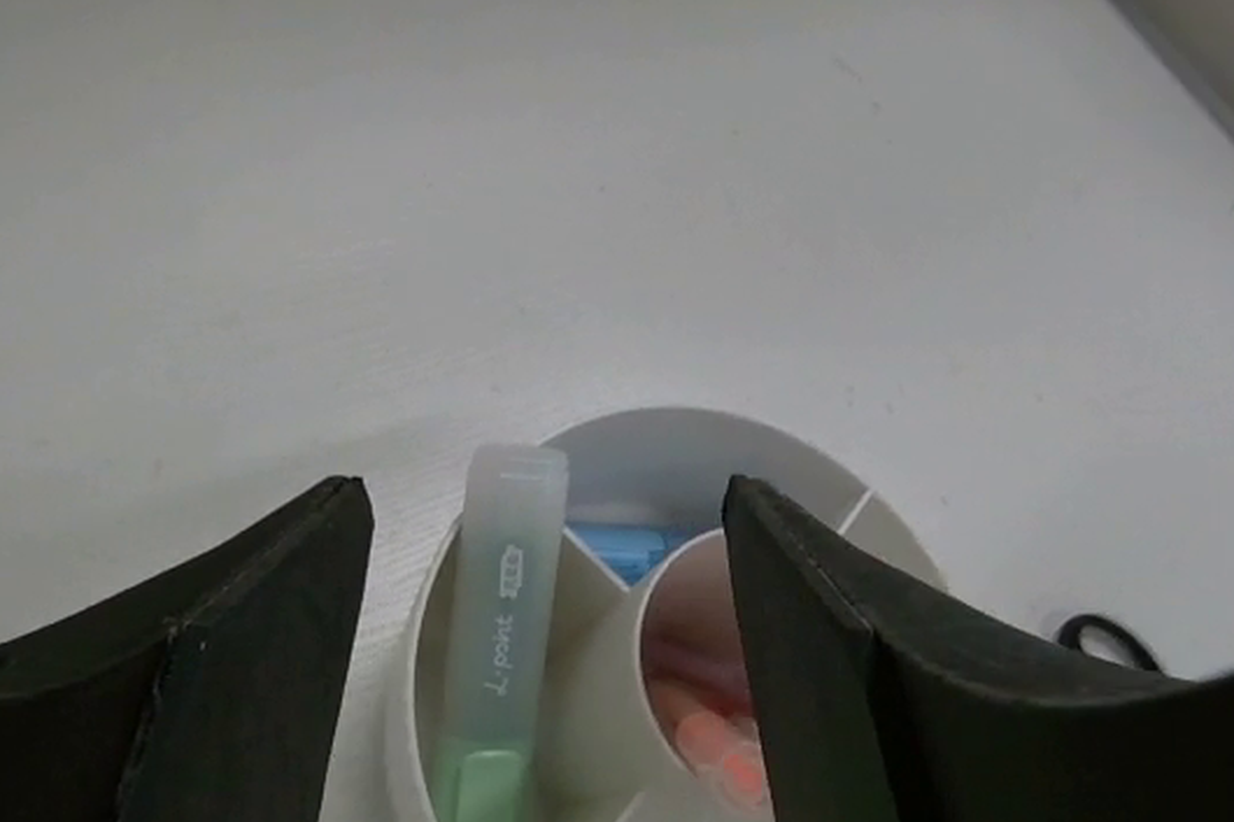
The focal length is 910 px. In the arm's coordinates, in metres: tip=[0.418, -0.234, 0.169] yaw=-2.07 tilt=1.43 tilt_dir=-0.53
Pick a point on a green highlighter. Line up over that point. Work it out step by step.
Green highlighter: at (515, 485)
Where the gripper would land: (476, 616)
Offset right in the picture ~ 0.006 m
Offset up in the picture ~ 0.027 m
Picture right, in the arm's axes = (cos(yaw), sin(yaw)) = (cos(-2.07), sin(-2.07)) = (-0.479, -0.878)
Picture up, in the arm's axes = (-sin(yaw), cos(yaw)) = (0.878, -0.479)
Move = offset right * picture right + offset up * picture up = 0.006 * (-0.479, -0.878) + 0.027 * (0.878, -0.479) = (0.021, -0.018) m
Goal = tip + move = (0.418, -0.234) + (0.021, -0.018) = (0.439, -0.252) m
Length of the move = sqrt(0.021**2 + (-0.018)**2) = 0.028 m
Lined up before moving (within 0.02 m)? 0.028 >= 0.02, so no
